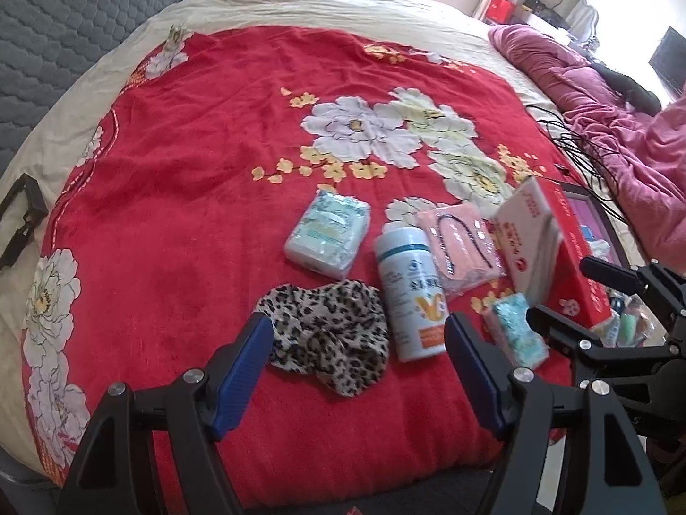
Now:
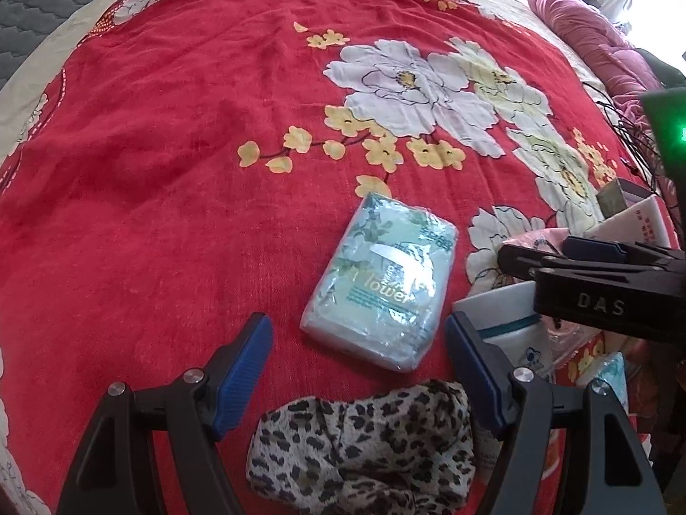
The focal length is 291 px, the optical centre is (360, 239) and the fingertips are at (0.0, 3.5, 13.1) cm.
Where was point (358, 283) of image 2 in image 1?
[312, 228]
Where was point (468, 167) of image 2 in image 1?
[388, 176]
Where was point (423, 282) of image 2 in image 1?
[346, 227]
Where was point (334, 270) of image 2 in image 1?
[301, 223]
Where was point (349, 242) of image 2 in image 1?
[309, 211]
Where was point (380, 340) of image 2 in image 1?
[322, 254]
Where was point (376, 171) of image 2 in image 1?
[329, 181]
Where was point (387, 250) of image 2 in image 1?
[327, 214]
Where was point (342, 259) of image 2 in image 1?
[305, 218]
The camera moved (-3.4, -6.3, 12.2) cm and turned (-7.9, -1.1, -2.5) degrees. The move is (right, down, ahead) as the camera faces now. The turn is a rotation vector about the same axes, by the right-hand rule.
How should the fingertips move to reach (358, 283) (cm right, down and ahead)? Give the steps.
In image 1: (312, 228)
Lens distortion: small
With the camera's turn undone = (312, 228) rotated by (7.9, 1.1, 2.5) degrees = (318, 185)
Shift in y = 185 - 283 = -98 px
Pixels from centre = 185 - 239 = -54 px
Depth = (focal length * move down - pixels from centre * move ahead) / shift = (291 * (-6.3) - (-54) * 12.2) / (-98) = (-1833.3 - (-658.8)) / (-98) = -1174.5 / (-98) = 12.0 cm
Right of the camera = (x - centre x) * depth / focal length = (358 - 360) * 12.0 / 291 = -0.1 cm
Down from the camera = (y - centre y) * depth / focal length = (283 - 239) * 12.0 / 291 = 1.8 cm
From the fingertips = (right, down, depth) - fingertips = (-0.1, 1.8, 12.0) - (0.0, 3.5, 13.1) = (-0.1, -1.7, -1.1) cm
If I closed now, would that point be between the fingertips? no
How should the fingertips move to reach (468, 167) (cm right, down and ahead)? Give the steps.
In image 1: (388, 176)
Lens distortion: too large to triangulate
Depth: about 19.5 cm
Right of the camera: about 7.8 cm
Down from the camera: about -5.2 cm
From the fingertips = (right, down, depth) - fingertips = (7.8, -5.2, 19.5) - (0.0, 3.5, 13.1) = (7.8, -8.7, 6.4) cm
If I closed now, would that point be between the fingertips? no
